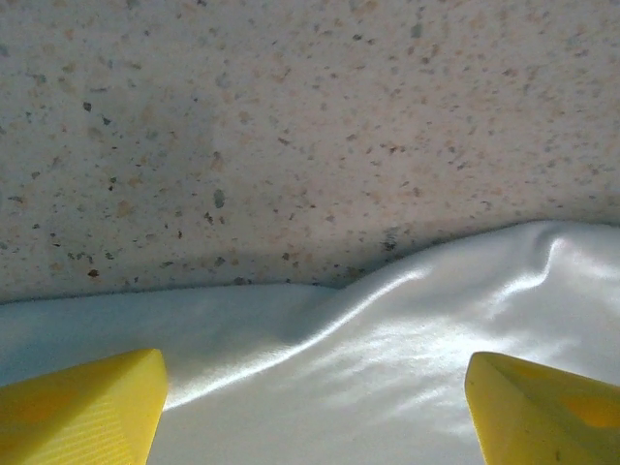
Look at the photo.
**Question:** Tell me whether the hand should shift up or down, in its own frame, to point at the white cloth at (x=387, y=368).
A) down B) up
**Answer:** A) down

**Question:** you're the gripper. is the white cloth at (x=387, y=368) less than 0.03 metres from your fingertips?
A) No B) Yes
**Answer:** A) No

